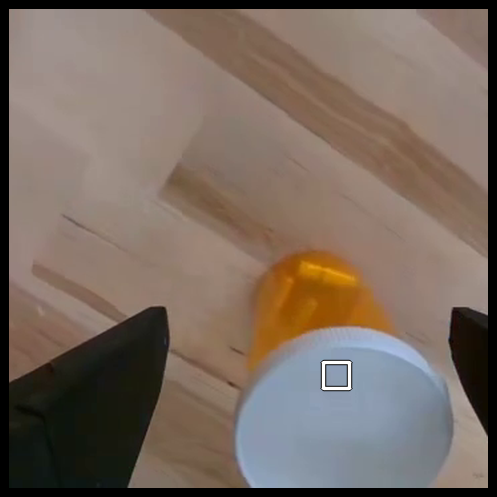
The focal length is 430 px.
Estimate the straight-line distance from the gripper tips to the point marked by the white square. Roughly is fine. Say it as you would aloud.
three centimetres
